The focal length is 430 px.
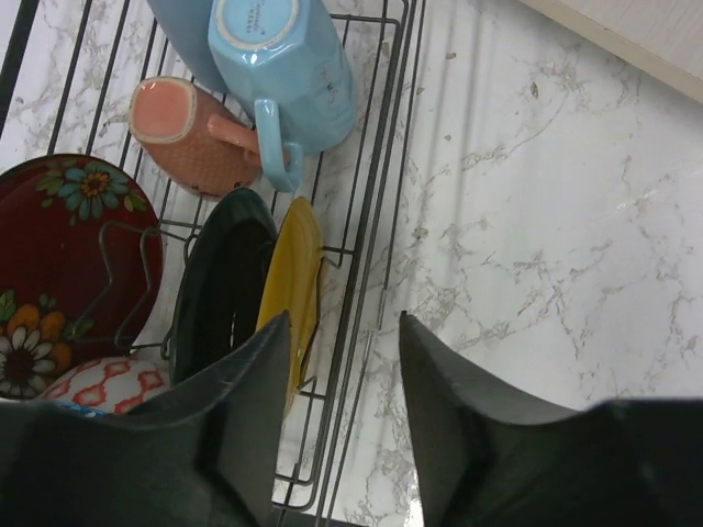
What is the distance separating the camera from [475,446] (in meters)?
0.063

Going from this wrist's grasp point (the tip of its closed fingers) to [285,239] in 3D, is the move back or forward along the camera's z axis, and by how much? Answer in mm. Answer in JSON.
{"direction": "forward", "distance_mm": 64}

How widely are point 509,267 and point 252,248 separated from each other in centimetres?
20.0

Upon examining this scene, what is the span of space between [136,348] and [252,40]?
8.98 inches

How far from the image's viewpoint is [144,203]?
0.324 meters

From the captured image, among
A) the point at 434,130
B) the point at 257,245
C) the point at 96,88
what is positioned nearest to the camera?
the point at 257,245

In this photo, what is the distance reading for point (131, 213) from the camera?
0.314 meters

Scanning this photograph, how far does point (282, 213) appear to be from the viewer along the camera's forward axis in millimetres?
355

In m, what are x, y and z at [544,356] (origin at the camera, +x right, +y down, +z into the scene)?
(0.147, 0.069, 0.323)

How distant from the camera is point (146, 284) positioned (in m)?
0.331

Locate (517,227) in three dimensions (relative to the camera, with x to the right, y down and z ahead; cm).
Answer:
(13.2, -2.9, 33.6)

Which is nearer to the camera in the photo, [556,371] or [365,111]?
[556,371]

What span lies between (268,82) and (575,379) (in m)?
0.296

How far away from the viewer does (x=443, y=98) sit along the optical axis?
1.162 feet

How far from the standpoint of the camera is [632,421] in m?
0.033

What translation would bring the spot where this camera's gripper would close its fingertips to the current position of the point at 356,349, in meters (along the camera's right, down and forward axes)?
(0.007, 0.046, 0.188)

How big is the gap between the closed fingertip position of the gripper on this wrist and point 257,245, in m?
0.118

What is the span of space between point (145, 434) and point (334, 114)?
10.92 inches

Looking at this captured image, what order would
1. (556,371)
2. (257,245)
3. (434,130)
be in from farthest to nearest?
(434,130) → (556,371) → (257,245)

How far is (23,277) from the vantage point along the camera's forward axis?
0.244m

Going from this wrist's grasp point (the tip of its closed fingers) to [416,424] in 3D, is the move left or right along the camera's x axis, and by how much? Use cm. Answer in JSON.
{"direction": "right", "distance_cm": 2.0}

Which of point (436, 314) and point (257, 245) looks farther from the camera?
point (436, 314)

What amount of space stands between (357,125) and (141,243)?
0.195m

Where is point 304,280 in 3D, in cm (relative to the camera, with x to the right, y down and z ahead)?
(-2.3, 0.8, 22.6)

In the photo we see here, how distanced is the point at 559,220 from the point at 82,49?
0.447 metres

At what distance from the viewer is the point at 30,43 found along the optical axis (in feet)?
1.313

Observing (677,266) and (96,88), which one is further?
(96,88)
